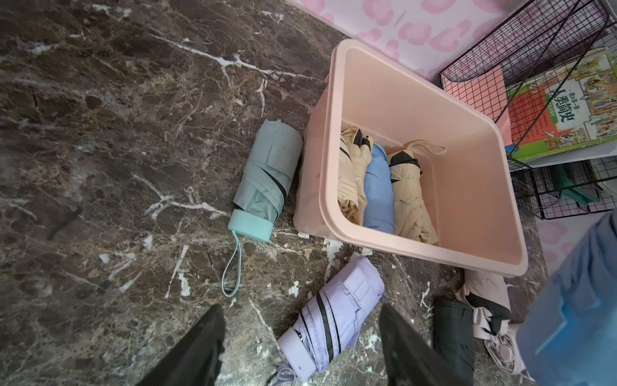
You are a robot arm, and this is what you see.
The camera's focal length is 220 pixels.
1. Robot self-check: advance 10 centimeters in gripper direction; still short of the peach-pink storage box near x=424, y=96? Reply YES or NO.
YES
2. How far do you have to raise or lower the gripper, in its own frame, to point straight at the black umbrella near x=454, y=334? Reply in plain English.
The gripper's vertical error to the black umbrella near x=454, y=334, expressed in its own frame, is 25.2 centimeters down.
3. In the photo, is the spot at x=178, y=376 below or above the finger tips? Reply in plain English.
The spot at x=178, y=376 appears below the finger tips in the photo.
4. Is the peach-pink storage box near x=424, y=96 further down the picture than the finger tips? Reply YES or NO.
NO.
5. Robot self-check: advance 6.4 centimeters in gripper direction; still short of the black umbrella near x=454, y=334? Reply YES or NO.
YES
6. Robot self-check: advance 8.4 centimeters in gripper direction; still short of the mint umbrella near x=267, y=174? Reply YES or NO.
YES
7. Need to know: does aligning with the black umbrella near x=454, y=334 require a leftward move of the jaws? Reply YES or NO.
NO
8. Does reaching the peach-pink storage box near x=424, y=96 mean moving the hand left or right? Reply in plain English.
The side of the gripper that the peach-pink storage box near x=424, y=96 is on is the right.
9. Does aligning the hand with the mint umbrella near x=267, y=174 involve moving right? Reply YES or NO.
NO
